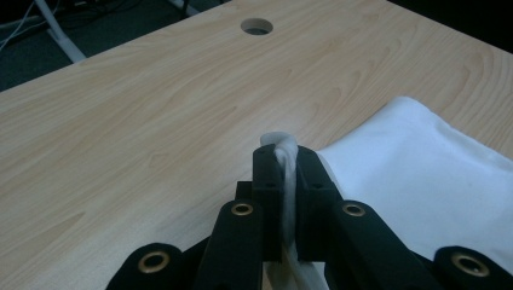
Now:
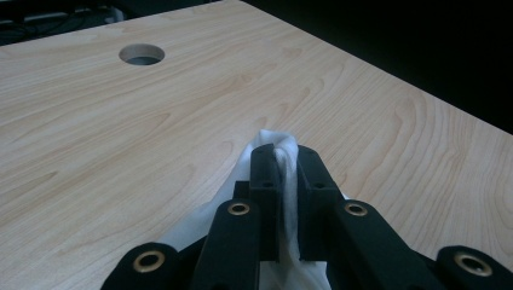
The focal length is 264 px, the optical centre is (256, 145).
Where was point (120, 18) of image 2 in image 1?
out of view
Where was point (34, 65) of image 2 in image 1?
[191, 39]
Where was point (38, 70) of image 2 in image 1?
[195, 42]
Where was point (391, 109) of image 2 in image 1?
[460, 62]
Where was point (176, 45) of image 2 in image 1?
[279, 17]
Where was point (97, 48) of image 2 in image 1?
[225, 24]
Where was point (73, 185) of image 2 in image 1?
[249, 114]
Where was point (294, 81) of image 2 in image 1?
[376, 42]
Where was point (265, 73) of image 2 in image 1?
[352, 36]
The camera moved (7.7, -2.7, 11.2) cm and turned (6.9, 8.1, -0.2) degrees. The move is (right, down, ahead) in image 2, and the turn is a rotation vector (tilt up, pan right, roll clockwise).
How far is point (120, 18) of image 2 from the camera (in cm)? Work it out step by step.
In image 1: out of view, so can't triangulate
Estimated depth ≈ 162.8 cm
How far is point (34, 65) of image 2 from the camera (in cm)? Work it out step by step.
In image 1: (191, 39)
Lens distortion: small
With the camera's turn undone = (191, 39) rotated by (-6.9, -8.1, 0.2) degrees = (154, 70)
Shift in x = 154 - 34 = 120 px
Pixels from centre = 154 - 256 = -102 px
Depth = (focal length * move right - pixels from centre * move ahead) / shift = (264 * 7.7 - (-102) * 11.2) / 120 = (2032.8 - (-1142.4)) / 120 = 3175.2 / 120 = 26.5 cm
